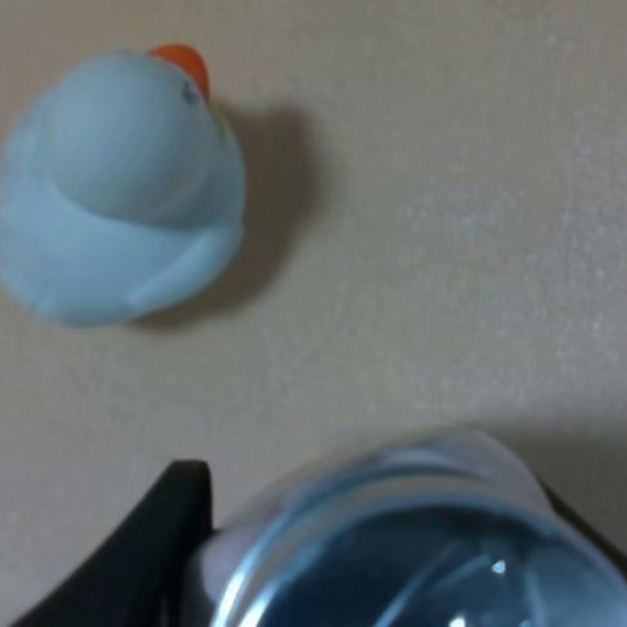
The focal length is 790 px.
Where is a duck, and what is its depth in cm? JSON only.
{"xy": [119, 190], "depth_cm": 14.0}
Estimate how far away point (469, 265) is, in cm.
17.6
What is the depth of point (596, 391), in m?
0.176
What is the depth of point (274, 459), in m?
0.175
